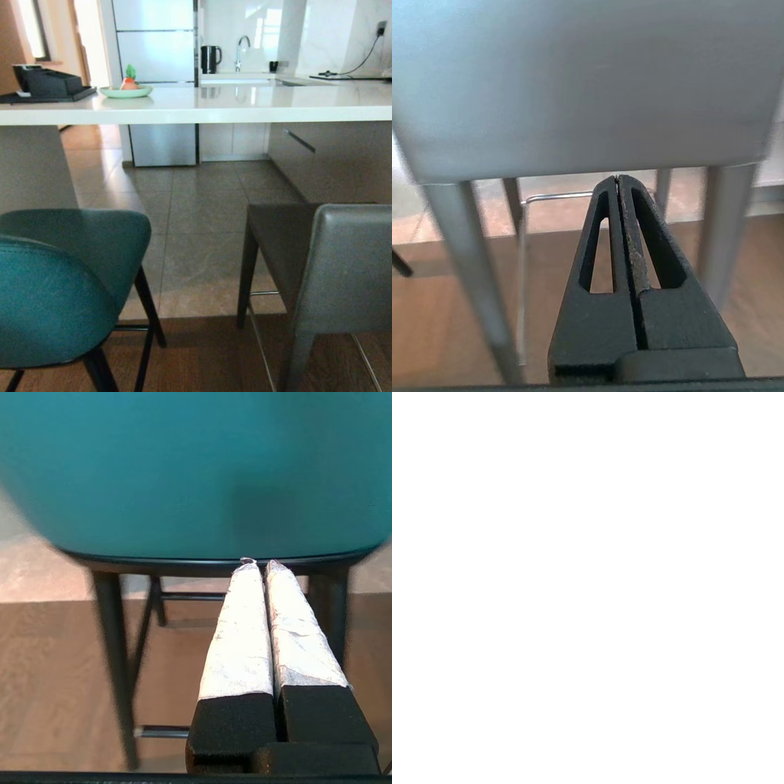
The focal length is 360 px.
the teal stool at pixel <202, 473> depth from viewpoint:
227 millimetres.
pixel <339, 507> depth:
241 millimetres.
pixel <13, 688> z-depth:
895 millimetres.
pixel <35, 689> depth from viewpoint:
883 millimetres.
